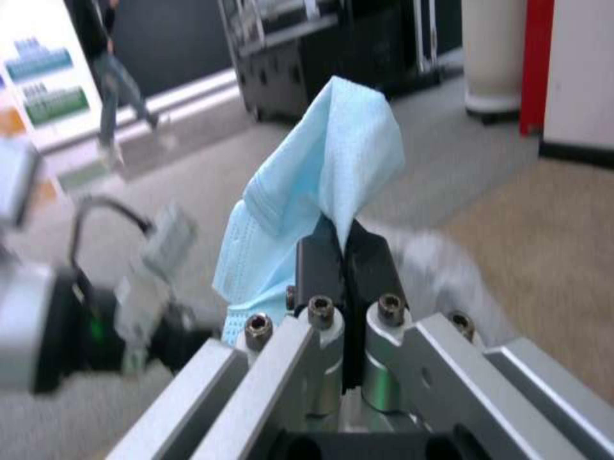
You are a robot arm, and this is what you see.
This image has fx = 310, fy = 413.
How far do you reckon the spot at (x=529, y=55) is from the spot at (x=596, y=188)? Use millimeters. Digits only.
526
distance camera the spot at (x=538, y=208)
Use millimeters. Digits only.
841
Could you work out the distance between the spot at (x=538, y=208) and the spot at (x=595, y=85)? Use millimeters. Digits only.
340
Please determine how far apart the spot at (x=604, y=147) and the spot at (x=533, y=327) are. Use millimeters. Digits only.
659
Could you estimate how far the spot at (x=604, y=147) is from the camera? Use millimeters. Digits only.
912
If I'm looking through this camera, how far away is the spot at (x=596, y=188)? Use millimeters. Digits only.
840
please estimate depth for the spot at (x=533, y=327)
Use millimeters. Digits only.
571
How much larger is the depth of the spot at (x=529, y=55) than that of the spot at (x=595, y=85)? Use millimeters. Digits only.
276
